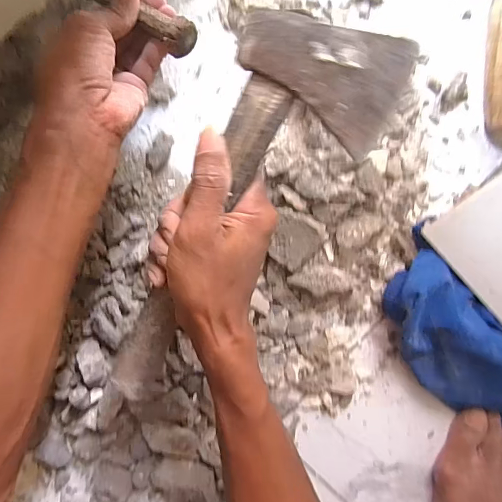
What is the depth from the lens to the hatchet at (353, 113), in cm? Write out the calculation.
Edges: (297, 11), (146, 397)
Real size parallel to the image plane: about 27.6 cm
Apparent size = sqrt((297 - 146)^2 + (397 - 11)^2) = 414 px
Focal length: about 410 px
Distance = focal length * real size / apparent size = 410 * 27.6 / 414 = 27.3 cm
